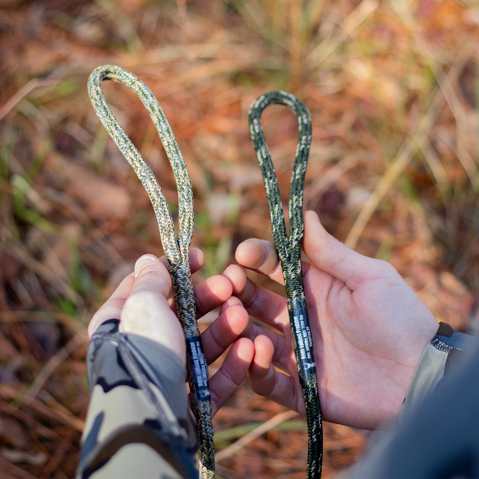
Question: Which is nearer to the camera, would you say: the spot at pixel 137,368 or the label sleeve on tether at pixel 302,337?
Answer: spot at pixel 137,368

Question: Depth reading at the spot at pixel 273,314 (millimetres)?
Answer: 285

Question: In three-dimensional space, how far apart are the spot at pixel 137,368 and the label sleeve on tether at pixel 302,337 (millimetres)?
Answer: 90

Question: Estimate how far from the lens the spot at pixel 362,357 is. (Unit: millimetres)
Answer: 263

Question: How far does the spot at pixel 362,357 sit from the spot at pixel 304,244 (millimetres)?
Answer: 70

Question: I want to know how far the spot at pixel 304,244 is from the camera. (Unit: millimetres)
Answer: 271

